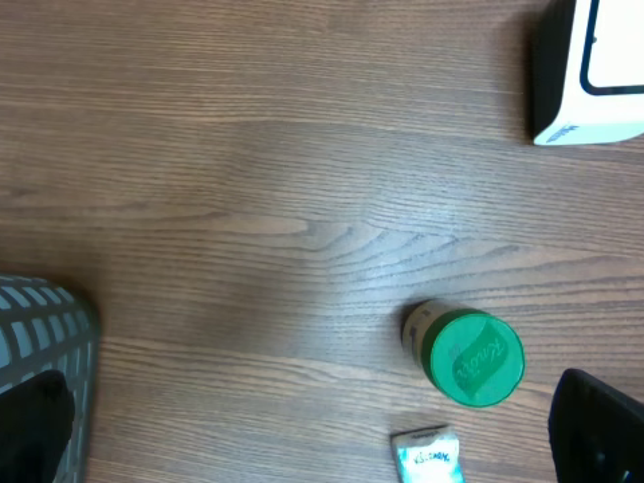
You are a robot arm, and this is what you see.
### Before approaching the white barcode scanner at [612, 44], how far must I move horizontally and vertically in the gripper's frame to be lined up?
right: 0.235 meters, up: 0.064 meters

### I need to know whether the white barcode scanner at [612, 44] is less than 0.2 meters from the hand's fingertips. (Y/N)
N

